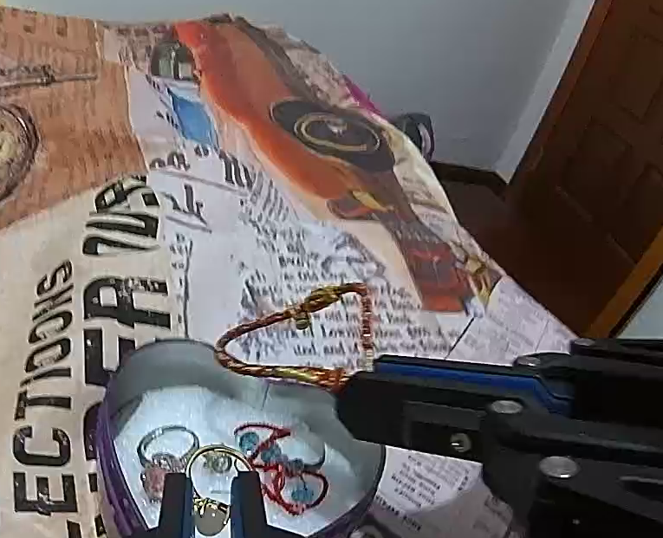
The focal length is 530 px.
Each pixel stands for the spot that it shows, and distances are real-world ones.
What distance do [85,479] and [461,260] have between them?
29.5 centimetres

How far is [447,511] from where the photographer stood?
201 mm

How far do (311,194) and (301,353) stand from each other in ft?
1.04

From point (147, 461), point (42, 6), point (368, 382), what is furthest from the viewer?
point (42, 6)

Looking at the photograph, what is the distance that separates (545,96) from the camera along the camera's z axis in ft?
6.60

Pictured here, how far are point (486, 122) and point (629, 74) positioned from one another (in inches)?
25.57

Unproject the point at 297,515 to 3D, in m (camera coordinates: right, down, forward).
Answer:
(-0.008, 0.075, 0.152)

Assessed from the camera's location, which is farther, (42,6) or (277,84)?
(42,6)

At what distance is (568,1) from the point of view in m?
1.80

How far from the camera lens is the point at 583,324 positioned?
1.68 meters

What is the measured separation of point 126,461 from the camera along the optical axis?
15.2 cm

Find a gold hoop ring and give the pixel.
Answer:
(212, 463)

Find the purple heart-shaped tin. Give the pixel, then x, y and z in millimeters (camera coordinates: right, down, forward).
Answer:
[128,396], at (-71, 44, 174)

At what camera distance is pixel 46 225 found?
0.906 feet

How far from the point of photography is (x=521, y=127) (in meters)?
2.15

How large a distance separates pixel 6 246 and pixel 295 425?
0.20m

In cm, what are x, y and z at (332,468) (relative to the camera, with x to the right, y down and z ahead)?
(0.2, 6.9, 17.7)

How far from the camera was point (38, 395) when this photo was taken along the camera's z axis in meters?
0.18

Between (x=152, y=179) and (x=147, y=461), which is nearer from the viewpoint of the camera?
(x=147, y=461)
